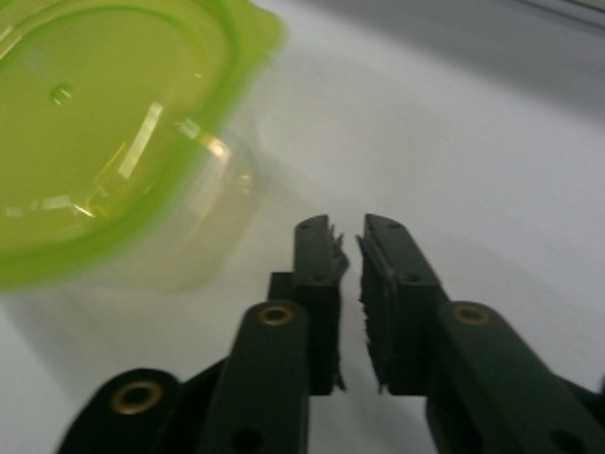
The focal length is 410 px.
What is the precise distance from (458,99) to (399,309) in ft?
0.349

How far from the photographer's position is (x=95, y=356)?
0.462 ft

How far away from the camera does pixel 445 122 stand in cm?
14.8

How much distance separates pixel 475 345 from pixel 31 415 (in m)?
0.145

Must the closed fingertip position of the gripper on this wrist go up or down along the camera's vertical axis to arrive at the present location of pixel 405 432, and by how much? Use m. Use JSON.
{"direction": "down", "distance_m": 0.050}

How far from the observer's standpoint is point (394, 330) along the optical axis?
0.246 ft

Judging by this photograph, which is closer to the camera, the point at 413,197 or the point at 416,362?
the point at 416,362

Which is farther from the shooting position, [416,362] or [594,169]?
[594,169]

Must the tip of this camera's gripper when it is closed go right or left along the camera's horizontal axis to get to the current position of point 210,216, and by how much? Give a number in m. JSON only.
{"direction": "left", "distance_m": 0.045}

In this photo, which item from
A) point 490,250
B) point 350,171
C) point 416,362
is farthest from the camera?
point 350,171

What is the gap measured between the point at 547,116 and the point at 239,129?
0.114m

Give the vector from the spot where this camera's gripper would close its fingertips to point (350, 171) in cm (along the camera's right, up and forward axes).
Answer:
(0.6, 2.7, 3.6)

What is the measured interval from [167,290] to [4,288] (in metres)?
0.068

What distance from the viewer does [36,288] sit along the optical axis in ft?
0.509

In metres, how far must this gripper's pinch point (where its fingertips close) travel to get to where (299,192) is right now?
0.044

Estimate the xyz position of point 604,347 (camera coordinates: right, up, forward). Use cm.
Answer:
(8.2, -3.2, 10.8)

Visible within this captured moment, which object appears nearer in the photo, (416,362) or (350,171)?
(416,362)

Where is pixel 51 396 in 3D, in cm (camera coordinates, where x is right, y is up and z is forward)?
(-8.3, -5.7, 13.8)

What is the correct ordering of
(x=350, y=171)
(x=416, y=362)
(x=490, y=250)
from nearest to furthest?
(x=416, y=362) → (x=490, y=250) → (x=350, y=171)

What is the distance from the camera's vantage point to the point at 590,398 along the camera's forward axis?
0.057 m

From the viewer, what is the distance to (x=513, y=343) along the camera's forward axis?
62 millimetres

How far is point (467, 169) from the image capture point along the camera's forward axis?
0.454 ft

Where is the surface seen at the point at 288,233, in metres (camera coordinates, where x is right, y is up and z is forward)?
(-0.005, -0.002, 0.144)

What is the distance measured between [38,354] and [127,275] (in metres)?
0.040

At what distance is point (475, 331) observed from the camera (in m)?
0.065

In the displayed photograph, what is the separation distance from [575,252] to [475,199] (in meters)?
0.033

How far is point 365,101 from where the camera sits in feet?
0.525
